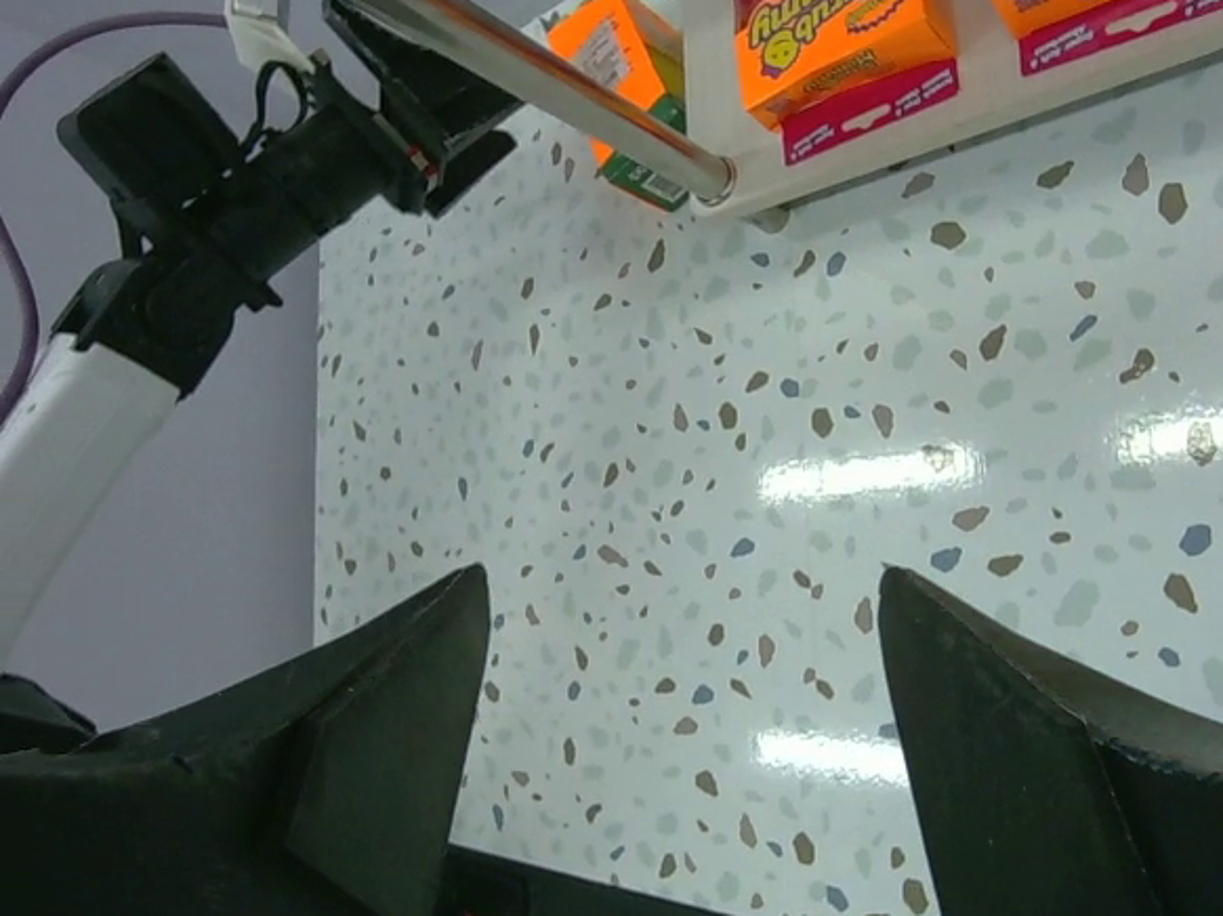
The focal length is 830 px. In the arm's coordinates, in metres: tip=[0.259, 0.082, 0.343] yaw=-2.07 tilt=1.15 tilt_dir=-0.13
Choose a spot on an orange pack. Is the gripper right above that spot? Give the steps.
Orange pack: at (852, 26)
Going straight down, the gripper lands at: (1108, 590)
Error right in the image ≈ -0.069 m
Error up in the image ≈ 0.270 m
Image right, in the arm's axes = (cos(yaw), sin(yaw)) = (cos(-2.07), sin(-2.07)) = (-0.479, -0.878)
Image up, in the arm's axes = (-sin(yaw), cos(yaw)) = (0.878, -0.479)
Move = error right · image right + error up · image up = -0.069 · (-0.479, -0.878) + 0.270 · (0.878, -0.479) = (0.270, -0.069) m
Goal = tip + move = (0.259, 0.082) + (0.270, -0.069) = (0.529, 0.013) m
Distance to move = √(0.270² + (-0.069)²) = 0.279 m
Lined up (within 0.02 m)? 0.279 ≥ 0.02, so no
